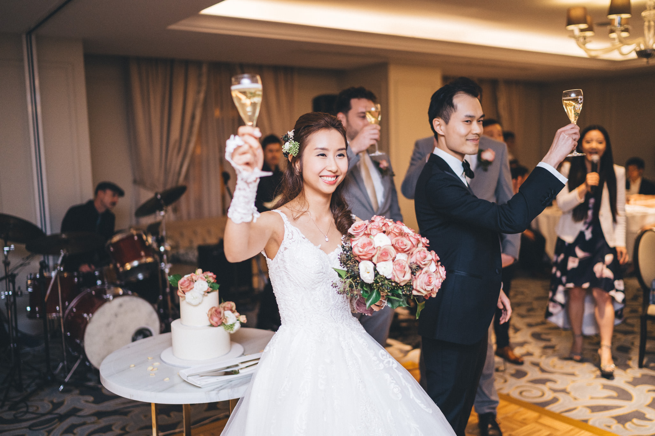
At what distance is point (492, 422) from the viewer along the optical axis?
3.01 metres

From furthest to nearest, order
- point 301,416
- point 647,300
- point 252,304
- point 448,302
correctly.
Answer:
point 252,304 → point 647,300 → point 448,302 → point 301,416

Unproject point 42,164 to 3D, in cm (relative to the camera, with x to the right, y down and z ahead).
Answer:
(-290, -54, 535)

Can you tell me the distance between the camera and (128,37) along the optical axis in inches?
221

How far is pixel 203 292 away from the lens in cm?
239

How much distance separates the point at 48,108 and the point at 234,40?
2.11 metres

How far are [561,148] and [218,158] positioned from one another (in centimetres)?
636

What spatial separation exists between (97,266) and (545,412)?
405 centimetres

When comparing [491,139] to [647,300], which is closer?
[491,139]

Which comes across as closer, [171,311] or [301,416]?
[301,416]

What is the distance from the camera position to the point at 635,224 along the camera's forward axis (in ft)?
19.1

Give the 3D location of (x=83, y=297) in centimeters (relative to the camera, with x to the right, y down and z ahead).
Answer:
(-196, 64, 422)

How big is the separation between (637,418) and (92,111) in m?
6.58

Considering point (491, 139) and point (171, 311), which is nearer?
point (491, 139)

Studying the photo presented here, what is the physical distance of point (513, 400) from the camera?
3.55 meters

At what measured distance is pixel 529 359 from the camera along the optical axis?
4336 millimetres

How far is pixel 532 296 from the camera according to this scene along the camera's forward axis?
6305mm

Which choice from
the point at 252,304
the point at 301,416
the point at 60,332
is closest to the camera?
the point at 301,416

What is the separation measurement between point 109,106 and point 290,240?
233 inches

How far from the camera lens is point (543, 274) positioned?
730 cm

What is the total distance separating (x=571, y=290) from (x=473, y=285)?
254 centimetres

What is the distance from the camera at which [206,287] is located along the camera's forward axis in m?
2.39

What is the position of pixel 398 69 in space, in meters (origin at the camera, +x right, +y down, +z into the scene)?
(1.07, -2.25, 7.96)
